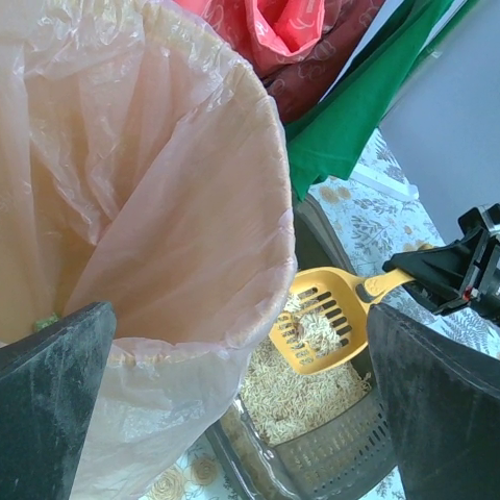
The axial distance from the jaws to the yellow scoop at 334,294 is 0.201 m.
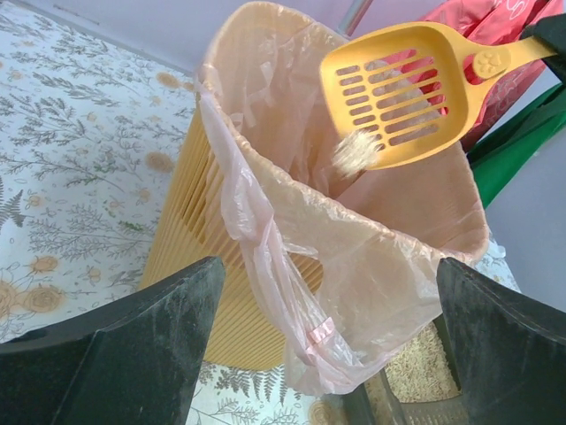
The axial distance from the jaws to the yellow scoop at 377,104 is 0.199 m.
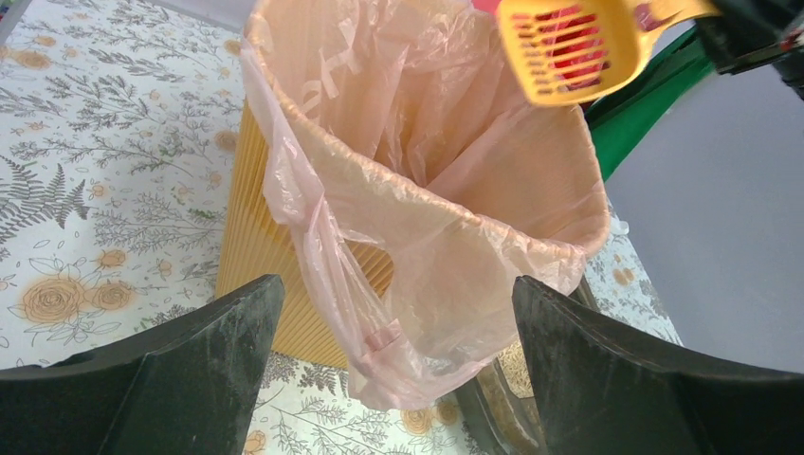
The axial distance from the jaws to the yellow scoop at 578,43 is 0.263 m.
